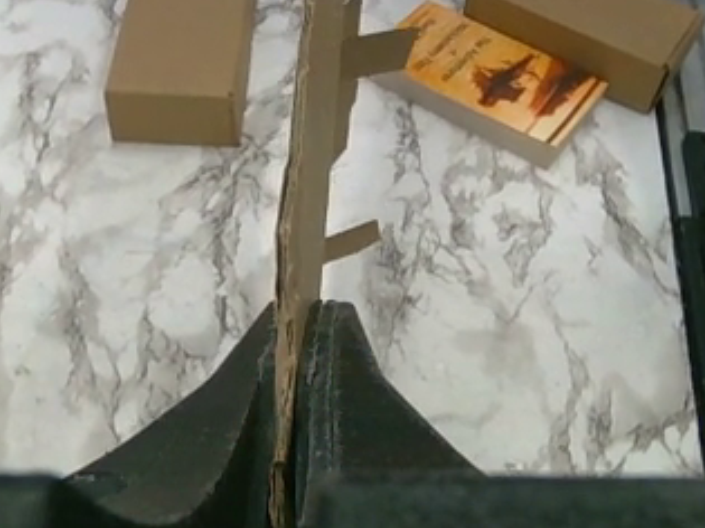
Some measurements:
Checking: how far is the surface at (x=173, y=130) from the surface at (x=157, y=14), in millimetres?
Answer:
101 mm
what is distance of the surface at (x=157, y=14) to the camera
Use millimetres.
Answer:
674 mm
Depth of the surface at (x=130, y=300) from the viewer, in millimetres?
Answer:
572 mm
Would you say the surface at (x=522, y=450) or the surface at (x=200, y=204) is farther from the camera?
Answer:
the surface at (x=200, y=204)
